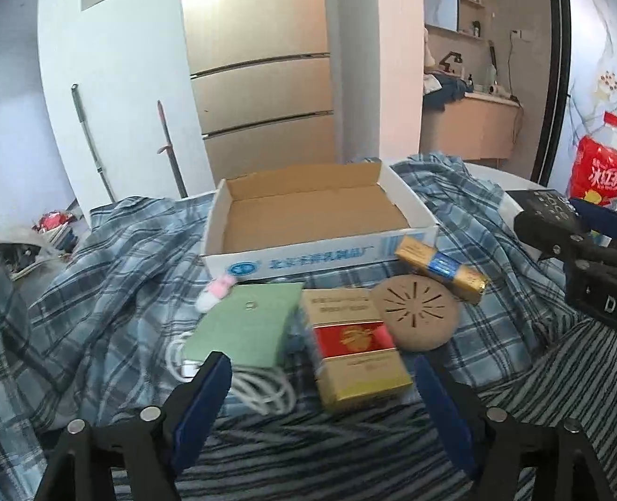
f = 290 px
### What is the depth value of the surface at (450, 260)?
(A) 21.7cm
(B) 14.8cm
A

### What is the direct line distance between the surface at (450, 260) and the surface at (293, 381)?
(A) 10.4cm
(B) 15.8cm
B

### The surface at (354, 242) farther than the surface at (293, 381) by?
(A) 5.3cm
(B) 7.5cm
B

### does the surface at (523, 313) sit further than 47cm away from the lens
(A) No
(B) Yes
A

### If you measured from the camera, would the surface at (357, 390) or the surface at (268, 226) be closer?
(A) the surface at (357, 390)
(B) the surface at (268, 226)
A

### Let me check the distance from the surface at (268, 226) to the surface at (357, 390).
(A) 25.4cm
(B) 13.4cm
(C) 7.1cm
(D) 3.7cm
A

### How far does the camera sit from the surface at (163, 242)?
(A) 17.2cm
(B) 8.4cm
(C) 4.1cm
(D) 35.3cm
D

